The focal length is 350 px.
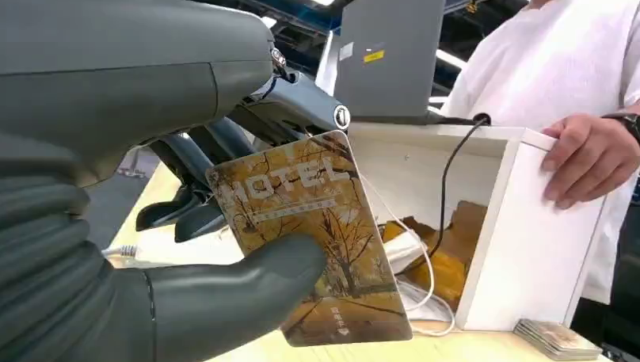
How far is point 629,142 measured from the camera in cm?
41.7

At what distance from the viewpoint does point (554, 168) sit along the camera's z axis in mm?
423

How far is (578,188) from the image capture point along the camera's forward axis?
1.407 feet

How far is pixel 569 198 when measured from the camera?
1.434 feet

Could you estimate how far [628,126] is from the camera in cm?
44.9

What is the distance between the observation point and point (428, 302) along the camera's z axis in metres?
0.475
